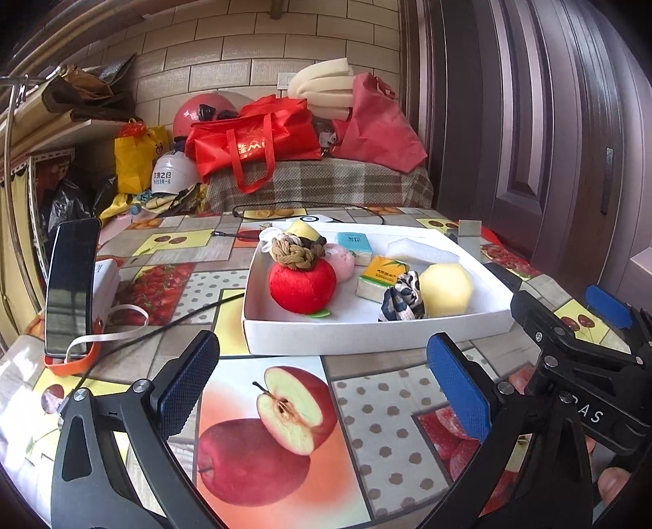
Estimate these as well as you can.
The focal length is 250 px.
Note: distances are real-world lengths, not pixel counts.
range pixel (315, 152) to pixel (320, 73): 28.3 cm.
camera range to pixel (320, 73): 63.0 cm.
camera-nearest of pixel (361, 412) and pixel (315, 152): Pixel (361, 412).
closer to viewer pixel (179, 182) vs pixel (361, 292): Pixel (361, 292).
camera-to-pixel (254, 125) distance: 63.4 cm.
pixel (212, 228) observed depth: 51.6 cm.
est. distance pixel (179, 182) to pixel (254, 125): 32.4 cm.
